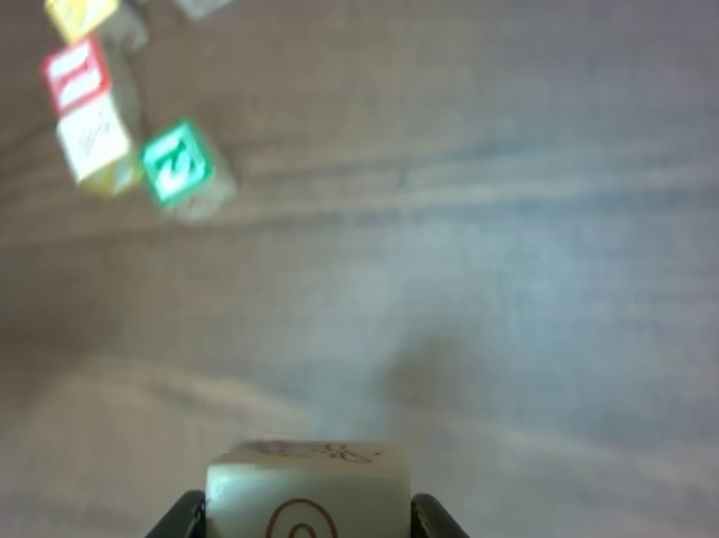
Query: Would a rightward swipe starting at the pale block at (305,498), as seen by the camera, head toward the green block at (176,158)?
Result: no
Query: Were this image turned on its side counterclockwise, would the green block at (176,158) be shown above or below the pale block at (305,498)?
Result: below
Query: If the image is read out row by row starting from the top, is the pale block at (305,498) reached after the green block at (176,158)?
Result: yes
